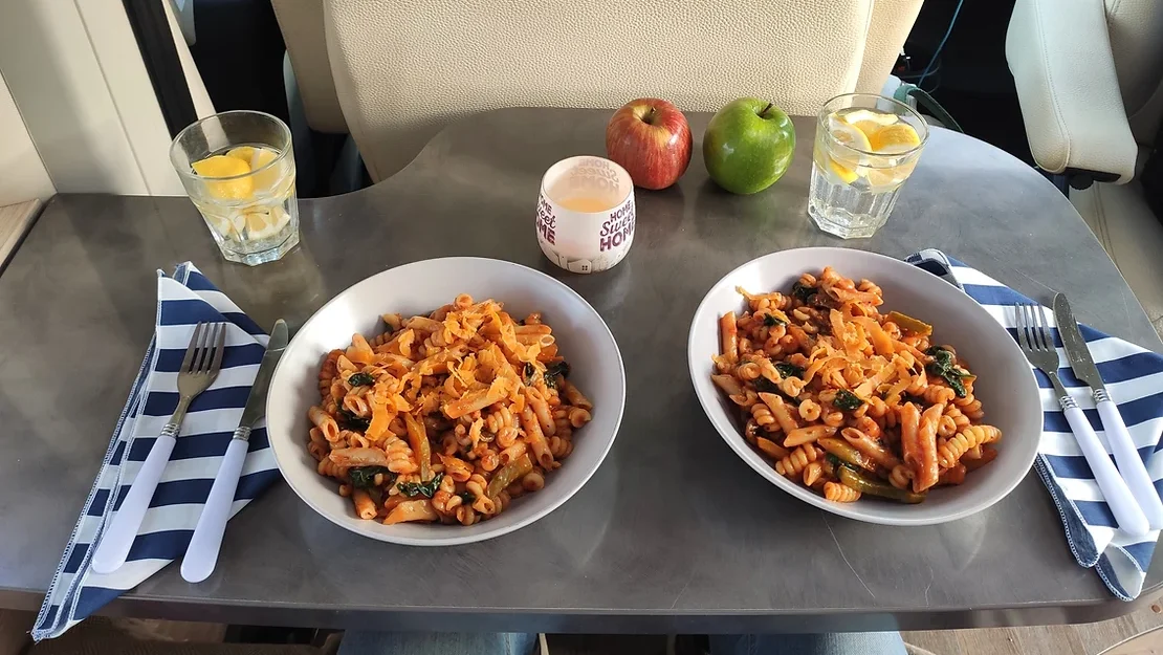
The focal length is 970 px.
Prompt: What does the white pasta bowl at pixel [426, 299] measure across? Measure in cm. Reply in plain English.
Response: The span of the white pasta bowl at pixel [426, 299] from edge to edge is 24cm.

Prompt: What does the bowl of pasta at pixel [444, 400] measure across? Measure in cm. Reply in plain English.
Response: The span of the bowl of pasta at pixel [444, 400] from edge to edge is 23cm.

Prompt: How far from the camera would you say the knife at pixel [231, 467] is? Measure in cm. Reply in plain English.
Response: From the lens, the knife at pixel [231, 467] is about 60cm away.

